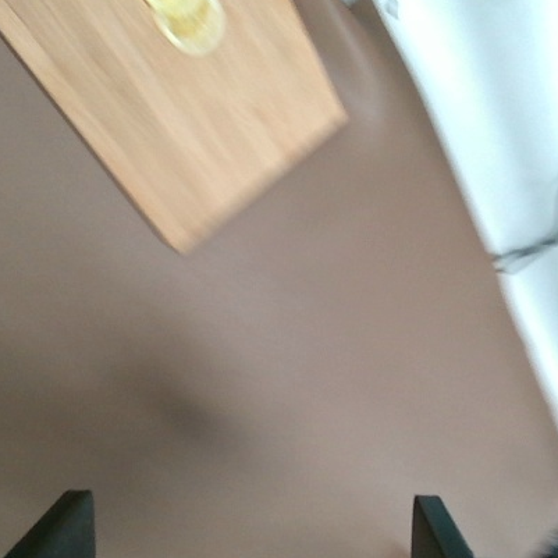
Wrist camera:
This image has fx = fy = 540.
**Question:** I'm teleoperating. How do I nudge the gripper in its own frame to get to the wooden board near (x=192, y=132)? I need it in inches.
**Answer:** left 3.2 in / up 8.3 in / forward 14.7 in

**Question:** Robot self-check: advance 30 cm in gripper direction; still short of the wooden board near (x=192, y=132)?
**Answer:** yes

